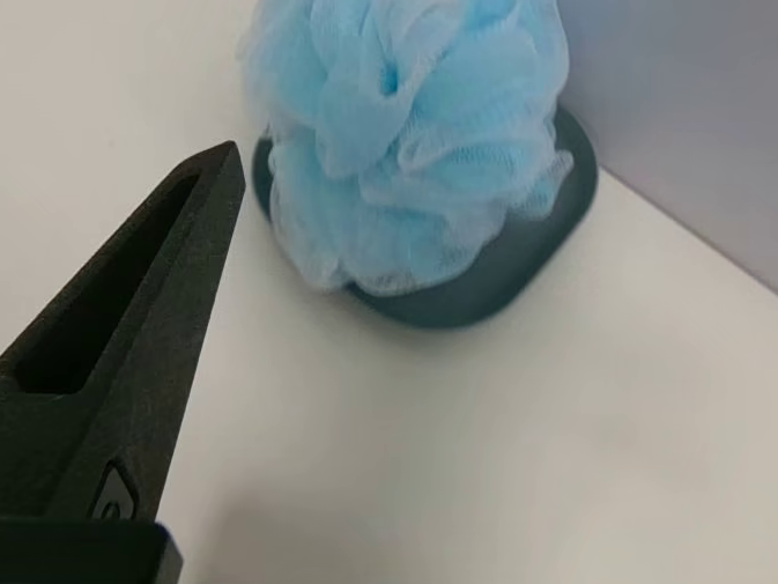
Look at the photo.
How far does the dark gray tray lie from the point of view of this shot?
33.3cm
